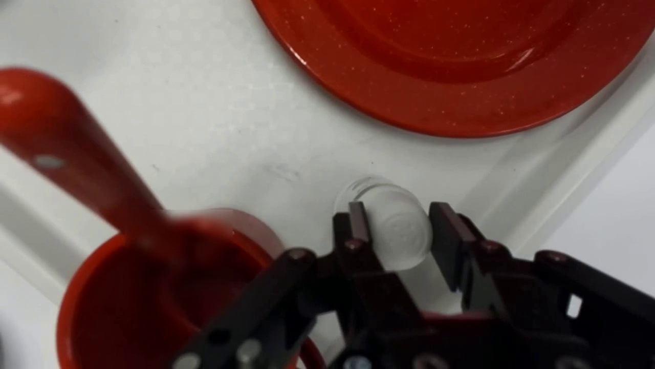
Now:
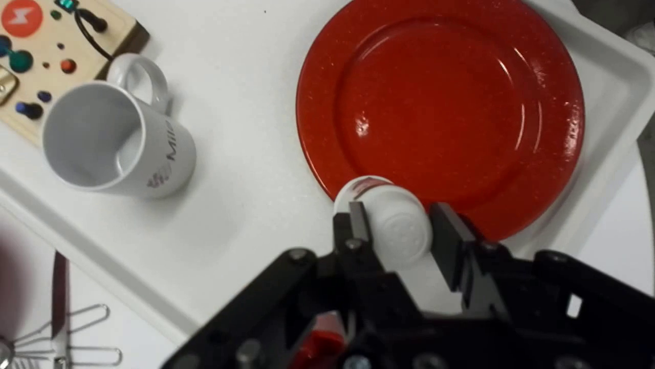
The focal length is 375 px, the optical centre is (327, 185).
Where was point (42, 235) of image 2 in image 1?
out of view
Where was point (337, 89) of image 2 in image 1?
out of view
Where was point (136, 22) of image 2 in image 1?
out of view
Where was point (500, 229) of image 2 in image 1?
[515, 119]
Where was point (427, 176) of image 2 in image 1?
[419, 24]
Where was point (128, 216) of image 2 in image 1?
out of view
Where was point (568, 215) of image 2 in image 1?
[613, 114]
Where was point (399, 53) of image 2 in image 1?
out of view
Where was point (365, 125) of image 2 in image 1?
out of view
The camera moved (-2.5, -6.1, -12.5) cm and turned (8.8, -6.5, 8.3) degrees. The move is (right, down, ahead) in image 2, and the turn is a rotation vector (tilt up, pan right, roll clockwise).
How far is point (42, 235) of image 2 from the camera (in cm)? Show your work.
In image 1: out of view, so can't triangulate
Estimated depth ≈ 35.0 cm
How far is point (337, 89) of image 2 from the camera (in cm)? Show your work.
In image 1: out of view, so can't triangulate
Estimated depth ≈ 36.4 cm
